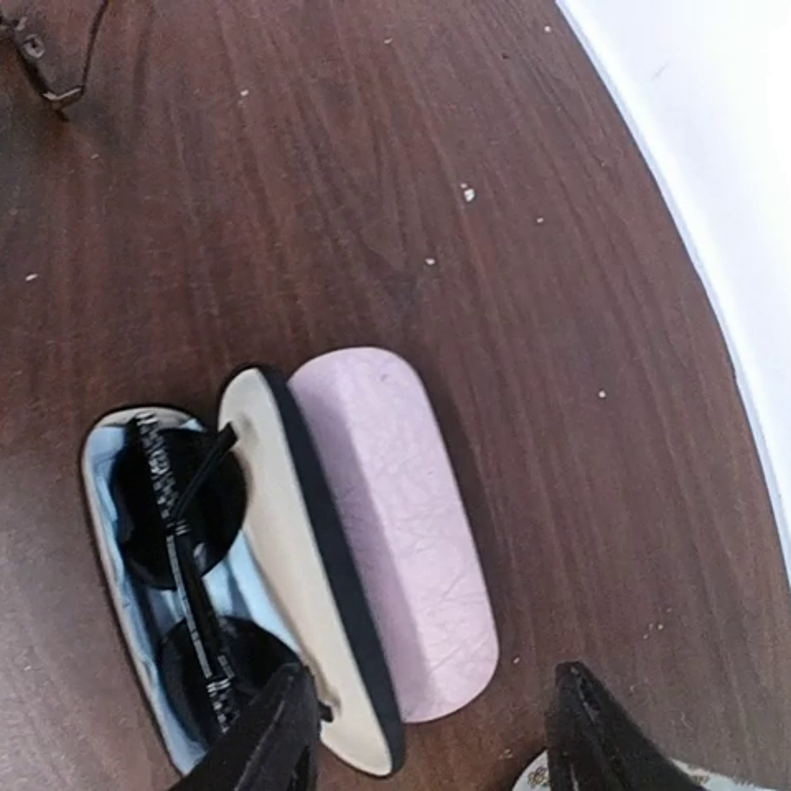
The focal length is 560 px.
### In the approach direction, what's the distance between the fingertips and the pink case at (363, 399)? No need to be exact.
About 14 cm.

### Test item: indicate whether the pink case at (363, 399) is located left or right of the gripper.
Left, judging by the image.

